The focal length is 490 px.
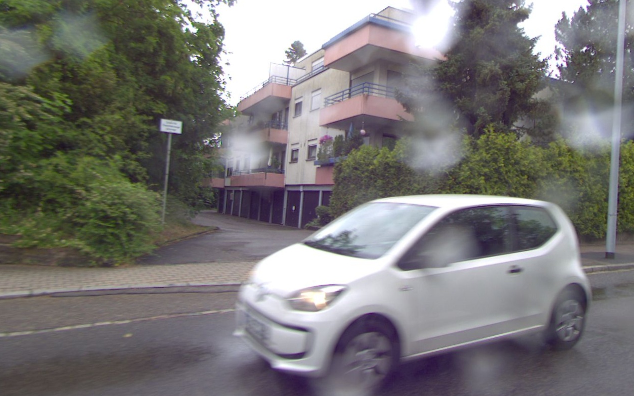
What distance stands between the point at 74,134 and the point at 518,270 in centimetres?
843

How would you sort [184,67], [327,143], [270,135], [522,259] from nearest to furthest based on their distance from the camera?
[522,259], [184,67], [327,143], [270,135]

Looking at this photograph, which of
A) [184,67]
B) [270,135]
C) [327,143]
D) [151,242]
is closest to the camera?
[151,242]

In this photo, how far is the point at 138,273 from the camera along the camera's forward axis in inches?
306

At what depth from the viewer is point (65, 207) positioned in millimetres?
8850

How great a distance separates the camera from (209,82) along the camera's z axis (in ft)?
49.8

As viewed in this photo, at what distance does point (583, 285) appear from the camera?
196 inches

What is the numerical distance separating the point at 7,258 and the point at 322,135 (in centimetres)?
1604

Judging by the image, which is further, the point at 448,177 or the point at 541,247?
the point at 448,177

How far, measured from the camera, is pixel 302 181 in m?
29.0

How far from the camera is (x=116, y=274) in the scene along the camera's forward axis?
25.3 ft

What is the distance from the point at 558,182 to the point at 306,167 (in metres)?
16.4

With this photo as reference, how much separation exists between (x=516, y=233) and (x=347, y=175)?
11.9 metres

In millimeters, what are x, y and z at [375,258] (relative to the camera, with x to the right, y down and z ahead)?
(503, 497, 4203)

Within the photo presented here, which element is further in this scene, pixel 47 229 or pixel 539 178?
pixel 539 178

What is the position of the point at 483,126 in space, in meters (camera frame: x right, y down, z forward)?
(4.42, -1.82, 12.87)

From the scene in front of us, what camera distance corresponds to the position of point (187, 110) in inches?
527

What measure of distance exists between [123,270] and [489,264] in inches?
230

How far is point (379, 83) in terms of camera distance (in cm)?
2150

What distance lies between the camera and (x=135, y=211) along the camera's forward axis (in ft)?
29.7

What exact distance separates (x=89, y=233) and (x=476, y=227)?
23.1 feet

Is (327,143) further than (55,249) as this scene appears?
Yes

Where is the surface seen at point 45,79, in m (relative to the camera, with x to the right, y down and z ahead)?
(-4.84, -2.05, 9.14)
